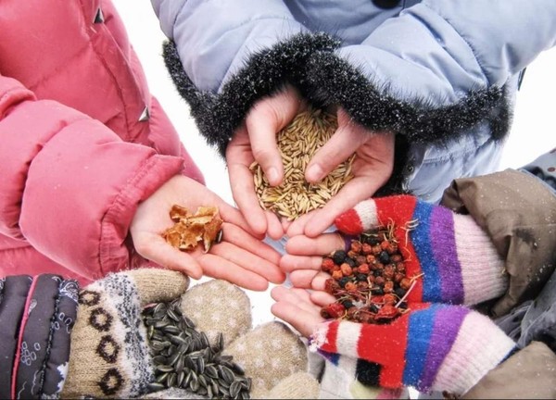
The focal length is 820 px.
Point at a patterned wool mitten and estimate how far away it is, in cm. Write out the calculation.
Location: (419, 347)
Opposite edges: (309, 347), (513, 347)
Span in the image = 513 - 309 = 204 px
Real span ~ 14.0 cm
Distance = focal length * real span / span in the image = 820 * 14.0 / 204 = 56.3 cm
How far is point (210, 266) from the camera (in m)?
0.681
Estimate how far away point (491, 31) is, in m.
0.659
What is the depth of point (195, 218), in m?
0.697
